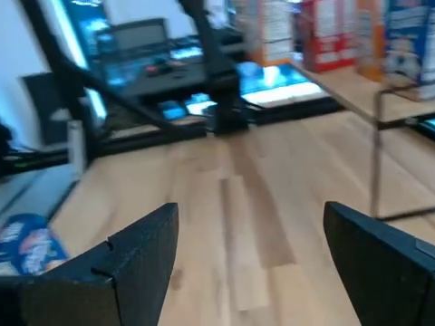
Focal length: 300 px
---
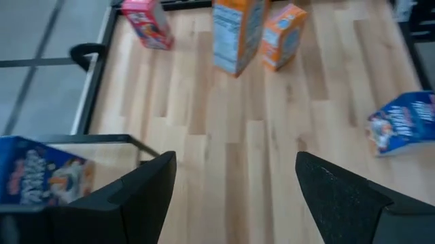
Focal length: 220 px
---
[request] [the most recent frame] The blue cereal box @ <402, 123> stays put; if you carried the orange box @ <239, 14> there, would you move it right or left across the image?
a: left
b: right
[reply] b
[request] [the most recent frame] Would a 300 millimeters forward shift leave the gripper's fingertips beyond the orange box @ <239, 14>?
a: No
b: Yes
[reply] b
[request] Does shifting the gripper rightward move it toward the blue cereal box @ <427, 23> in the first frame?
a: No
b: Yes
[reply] b
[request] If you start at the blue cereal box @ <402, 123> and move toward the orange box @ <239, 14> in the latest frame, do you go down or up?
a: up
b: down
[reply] a
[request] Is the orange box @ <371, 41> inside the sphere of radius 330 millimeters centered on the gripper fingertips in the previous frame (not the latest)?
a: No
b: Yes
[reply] a
